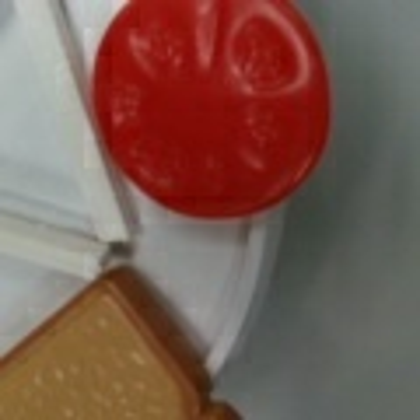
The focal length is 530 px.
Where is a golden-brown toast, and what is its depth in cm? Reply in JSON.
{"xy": [113, 355], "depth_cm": 17.1}
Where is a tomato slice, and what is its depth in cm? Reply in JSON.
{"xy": [211, 110], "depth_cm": 14.3}
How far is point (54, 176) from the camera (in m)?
0.17
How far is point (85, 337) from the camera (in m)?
0.17
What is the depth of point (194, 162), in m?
0.15
